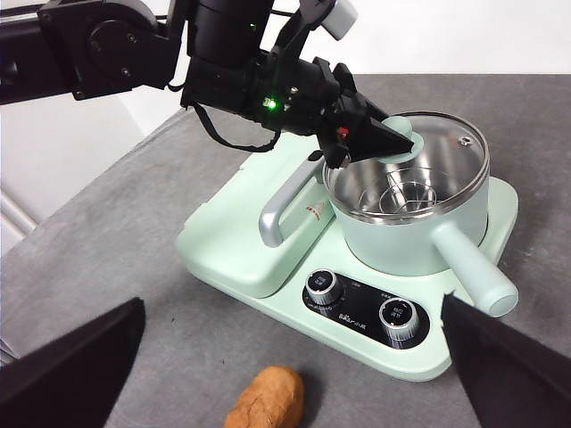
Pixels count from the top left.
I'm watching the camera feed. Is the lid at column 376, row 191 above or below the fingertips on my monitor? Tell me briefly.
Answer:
In the picture, the lid at column 376, row 191 is above the fingertips.
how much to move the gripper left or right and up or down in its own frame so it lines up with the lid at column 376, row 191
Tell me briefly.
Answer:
You'd move 87 millimeters to the right and 59 millimeters down.
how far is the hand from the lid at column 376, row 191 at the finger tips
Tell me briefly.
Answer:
Distance is 313 millimeters.
